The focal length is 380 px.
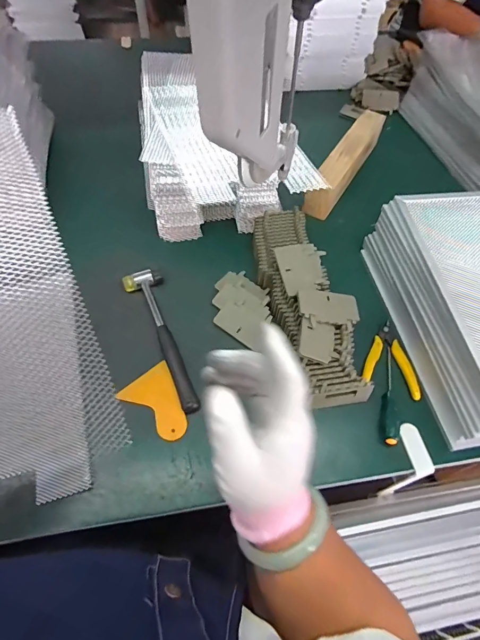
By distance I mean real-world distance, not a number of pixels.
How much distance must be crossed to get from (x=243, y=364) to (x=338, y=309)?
0.893 ft

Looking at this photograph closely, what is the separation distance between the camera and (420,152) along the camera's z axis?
80.8 cm

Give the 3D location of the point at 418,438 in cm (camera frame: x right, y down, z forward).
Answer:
(22.9, 15.3, 48.3)

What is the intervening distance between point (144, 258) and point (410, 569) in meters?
0.616

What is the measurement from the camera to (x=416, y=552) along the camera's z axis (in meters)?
0.545

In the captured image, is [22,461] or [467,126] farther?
[467,126]

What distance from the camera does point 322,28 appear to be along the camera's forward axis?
81.1 centimetres

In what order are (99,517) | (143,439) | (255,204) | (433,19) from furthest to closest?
1. (433,19)
2. (255,204)
3. (143,439)
4. (99,517)

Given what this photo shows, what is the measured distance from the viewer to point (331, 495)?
58.7 centimetres

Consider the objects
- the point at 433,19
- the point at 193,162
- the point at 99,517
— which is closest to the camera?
the point at 99,517

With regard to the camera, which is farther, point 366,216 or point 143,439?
point 366,216

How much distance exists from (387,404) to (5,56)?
0.776 meters

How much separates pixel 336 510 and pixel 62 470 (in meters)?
0.395

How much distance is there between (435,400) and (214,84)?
1.567 feet

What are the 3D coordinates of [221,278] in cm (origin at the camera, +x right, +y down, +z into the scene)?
(-3.1, -6.7, 60.9)

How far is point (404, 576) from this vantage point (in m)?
0.535

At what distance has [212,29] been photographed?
0.489 feet

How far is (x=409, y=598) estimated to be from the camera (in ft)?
1.735

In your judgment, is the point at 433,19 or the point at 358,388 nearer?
the point at 358,388

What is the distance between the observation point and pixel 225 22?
14.7 centimetres

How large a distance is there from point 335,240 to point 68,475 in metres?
0.546

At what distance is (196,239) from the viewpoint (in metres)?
0.655

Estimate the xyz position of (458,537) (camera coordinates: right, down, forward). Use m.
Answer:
(0.323, 0.323, 0.556)
